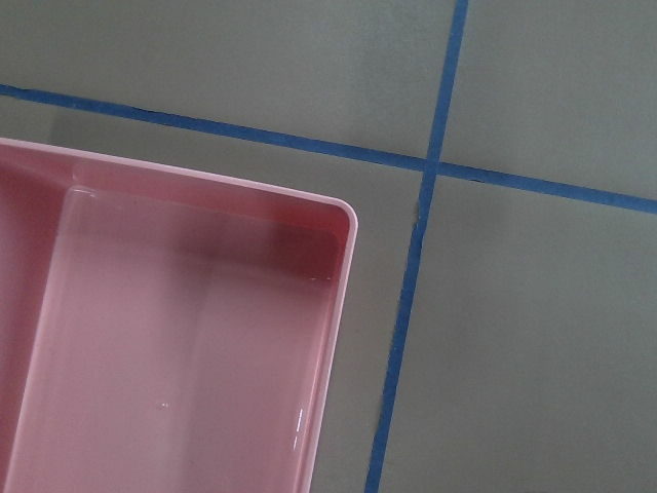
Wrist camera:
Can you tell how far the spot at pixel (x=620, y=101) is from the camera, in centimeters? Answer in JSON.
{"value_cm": 36.9}
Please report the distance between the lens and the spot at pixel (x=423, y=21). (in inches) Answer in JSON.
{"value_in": 14.9}
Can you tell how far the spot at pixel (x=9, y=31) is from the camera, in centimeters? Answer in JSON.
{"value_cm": 39.3}
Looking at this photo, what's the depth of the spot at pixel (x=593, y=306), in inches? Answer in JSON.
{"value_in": 14.2}
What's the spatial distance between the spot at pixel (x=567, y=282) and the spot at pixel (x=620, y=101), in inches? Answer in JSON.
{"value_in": 5.8}
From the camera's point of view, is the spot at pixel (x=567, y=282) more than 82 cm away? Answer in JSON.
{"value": false}
